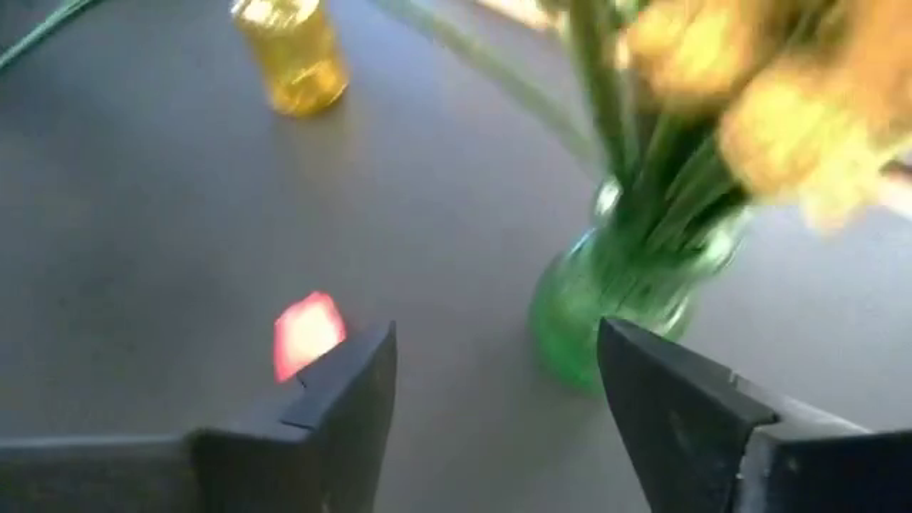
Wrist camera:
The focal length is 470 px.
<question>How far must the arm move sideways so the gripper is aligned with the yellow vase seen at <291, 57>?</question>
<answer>13.2 cm to the left</answer>
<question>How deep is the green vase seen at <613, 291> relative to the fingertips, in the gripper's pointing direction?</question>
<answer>7.5 cm</answer>
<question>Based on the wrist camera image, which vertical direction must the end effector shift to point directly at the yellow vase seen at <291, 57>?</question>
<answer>up</answer>
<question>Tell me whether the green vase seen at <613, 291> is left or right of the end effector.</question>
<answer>right</answer>
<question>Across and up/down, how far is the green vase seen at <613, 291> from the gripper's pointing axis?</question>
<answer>4.9 cm to the right / 2.3 cm down</answer>
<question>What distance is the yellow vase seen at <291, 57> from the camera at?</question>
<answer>32.1 cm</answer>
